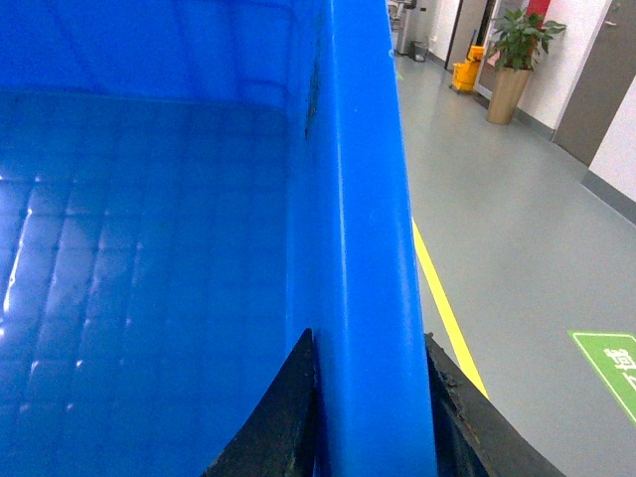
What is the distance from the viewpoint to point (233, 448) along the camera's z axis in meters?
0.062

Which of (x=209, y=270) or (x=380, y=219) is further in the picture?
(x=209, y=270)

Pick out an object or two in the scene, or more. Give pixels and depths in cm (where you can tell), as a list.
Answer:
- potted plant (517, 55)
- green marking (611, 363): 141.3 cm

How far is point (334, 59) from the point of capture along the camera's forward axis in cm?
9.1

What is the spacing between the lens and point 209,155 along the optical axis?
255mm

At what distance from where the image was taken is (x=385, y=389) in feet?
0.217

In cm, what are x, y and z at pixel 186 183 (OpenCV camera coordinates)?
(-8.7, -3.9, 24.8)

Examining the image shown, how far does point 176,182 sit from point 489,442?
230 millimetres

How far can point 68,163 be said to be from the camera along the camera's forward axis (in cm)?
24.6

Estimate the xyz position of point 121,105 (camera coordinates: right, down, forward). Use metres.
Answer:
(-0.135, -0.093, 0.261)

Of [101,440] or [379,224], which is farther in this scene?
[101,440]

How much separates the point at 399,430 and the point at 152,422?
178 millimetres

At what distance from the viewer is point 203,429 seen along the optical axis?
7.90 inches

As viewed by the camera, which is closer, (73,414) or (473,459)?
(473,459)

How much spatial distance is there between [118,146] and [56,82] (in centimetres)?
5.7

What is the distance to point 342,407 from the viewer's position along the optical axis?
0.066 metres

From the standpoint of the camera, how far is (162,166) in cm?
25.0

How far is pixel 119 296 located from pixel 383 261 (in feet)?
0.640
